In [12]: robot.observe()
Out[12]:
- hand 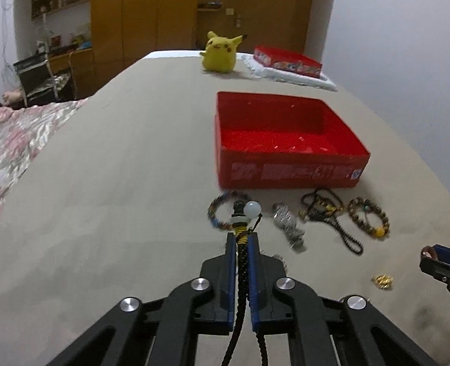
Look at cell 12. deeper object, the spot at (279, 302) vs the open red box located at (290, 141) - the open red box located at (290, 141)
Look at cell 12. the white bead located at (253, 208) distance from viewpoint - 14 cm
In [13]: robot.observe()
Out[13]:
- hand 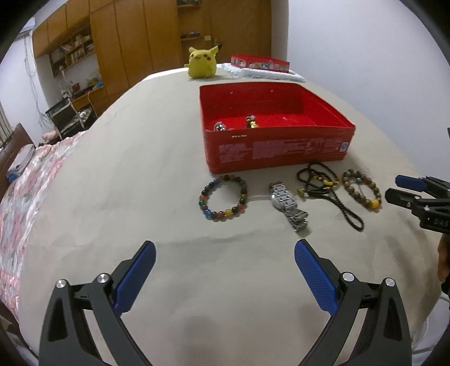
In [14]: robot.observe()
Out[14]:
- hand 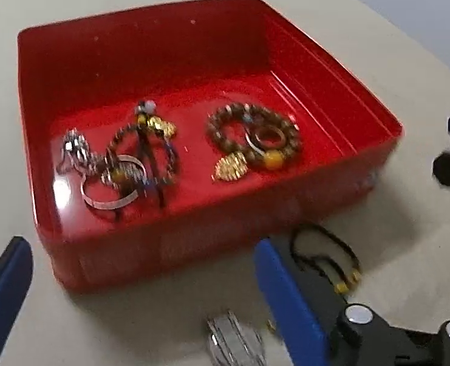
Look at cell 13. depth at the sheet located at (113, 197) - 22 cm
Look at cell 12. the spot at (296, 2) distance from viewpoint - 208 cm
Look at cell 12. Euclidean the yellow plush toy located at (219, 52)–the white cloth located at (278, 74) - 24 cm
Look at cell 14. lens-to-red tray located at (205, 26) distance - 37 cm
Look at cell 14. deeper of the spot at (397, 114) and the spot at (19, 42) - the spot at (397, 114)
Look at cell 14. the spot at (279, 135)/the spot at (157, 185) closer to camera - the spot at (157, 185)
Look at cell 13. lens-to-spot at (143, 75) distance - 163 cm
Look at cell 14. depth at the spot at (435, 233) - 28 cm
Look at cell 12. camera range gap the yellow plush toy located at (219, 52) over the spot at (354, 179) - 39 cm
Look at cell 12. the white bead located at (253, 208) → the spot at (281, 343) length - 15 cm
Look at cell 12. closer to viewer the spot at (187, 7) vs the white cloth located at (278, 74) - the white cloth located at (278, 74)
